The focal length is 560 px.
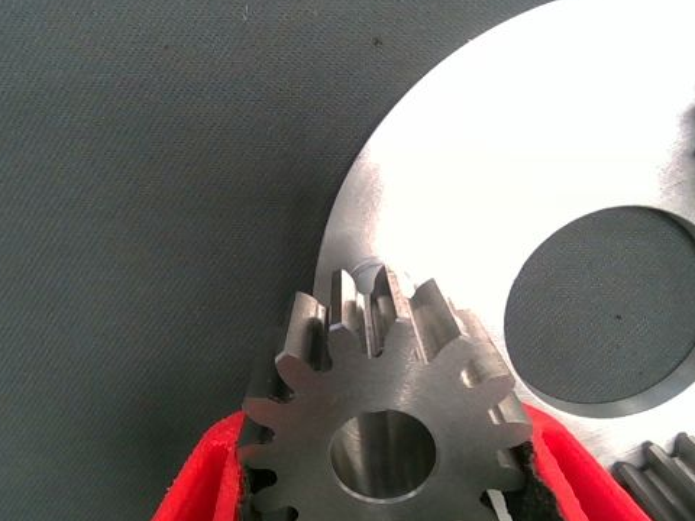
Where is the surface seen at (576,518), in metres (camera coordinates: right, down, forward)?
(0.028, 0.032, 0.067)

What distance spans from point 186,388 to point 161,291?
0.026 meters

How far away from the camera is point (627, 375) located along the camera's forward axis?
0.447ft

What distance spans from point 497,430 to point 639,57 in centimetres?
8.3

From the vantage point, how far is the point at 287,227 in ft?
0.422

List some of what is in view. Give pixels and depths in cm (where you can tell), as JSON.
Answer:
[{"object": "small silvery planetary gear", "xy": [440, 366], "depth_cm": 7.4}, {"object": "white carrier disc", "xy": [469, 191], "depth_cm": 12.1}, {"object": "carrier pin", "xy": [368, 277]}]

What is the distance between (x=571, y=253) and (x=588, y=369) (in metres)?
0.030

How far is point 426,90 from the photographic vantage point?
0.383 ft

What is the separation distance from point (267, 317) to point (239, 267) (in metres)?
0.014

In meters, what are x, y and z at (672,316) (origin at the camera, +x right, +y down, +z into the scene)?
(0.077, 0.013, 0.133)

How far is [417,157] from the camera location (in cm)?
12.0

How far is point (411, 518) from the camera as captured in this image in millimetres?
80

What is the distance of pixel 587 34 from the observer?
0.372ft

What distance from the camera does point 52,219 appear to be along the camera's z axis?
129 mm

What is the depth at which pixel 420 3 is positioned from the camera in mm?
119

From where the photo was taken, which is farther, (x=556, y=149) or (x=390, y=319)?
(x=556, y=149)

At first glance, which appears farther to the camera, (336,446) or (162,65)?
(162,65)
